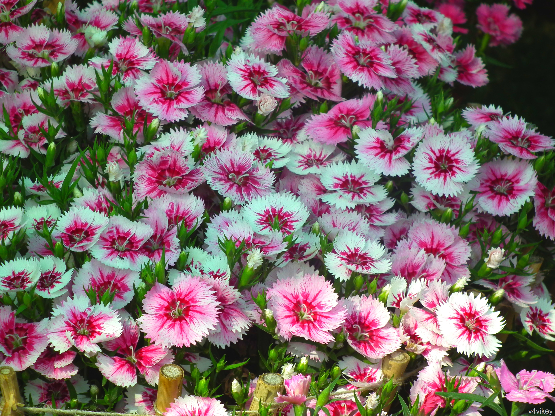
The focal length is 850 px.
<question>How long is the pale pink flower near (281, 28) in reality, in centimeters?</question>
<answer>~4.0 cm</answer>
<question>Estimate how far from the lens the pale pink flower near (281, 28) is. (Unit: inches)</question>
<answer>~16.0 in</answer>
